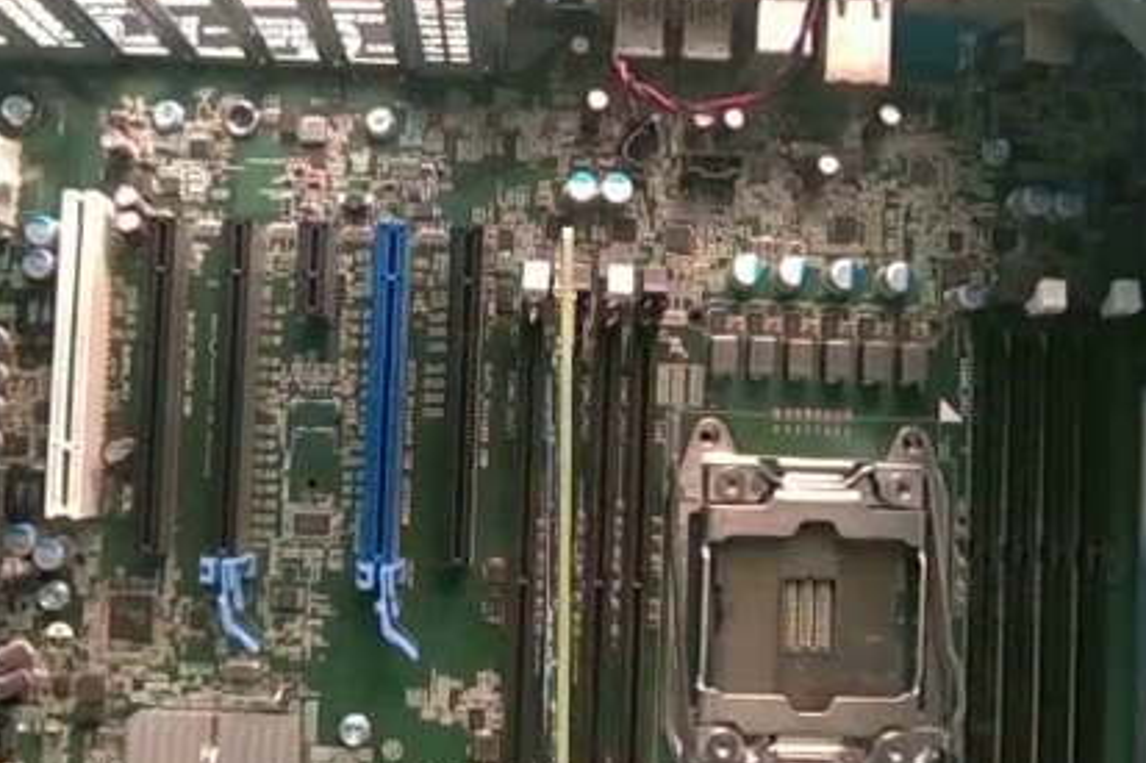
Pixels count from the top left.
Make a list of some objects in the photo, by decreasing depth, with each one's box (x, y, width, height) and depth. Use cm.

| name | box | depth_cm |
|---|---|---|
| black memory slot | [444, 228, 39, 338] | 29.5 |
| black memory slot | [211, 222, 44, 330] | 29.1 |
| black memory slot | [133, 216, 56, 342] | 29.0 |
| blue expansion slot | [355, 219, 64, 441] | 28.7 |
| white expansion slot | [44, 191, 70, 328] | 28.4 |

